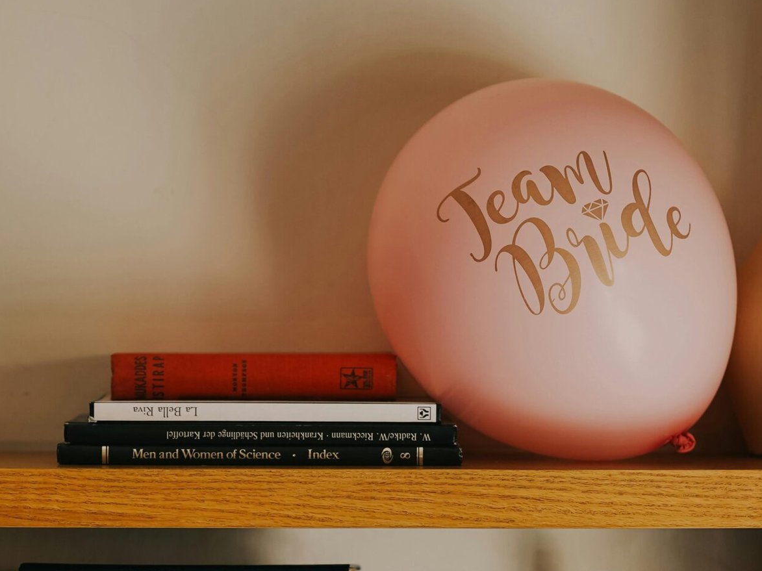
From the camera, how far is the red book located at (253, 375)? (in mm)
About 1719 mm.
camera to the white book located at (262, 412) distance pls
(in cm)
Depth: 167.4 cm.
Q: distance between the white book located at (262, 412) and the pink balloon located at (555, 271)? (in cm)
Roughly 22.4 cm.
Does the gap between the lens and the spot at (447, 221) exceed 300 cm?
No
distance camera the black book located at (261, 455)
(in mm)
Estimated at 1670 mm.
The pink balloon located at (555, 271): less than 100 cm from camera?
No
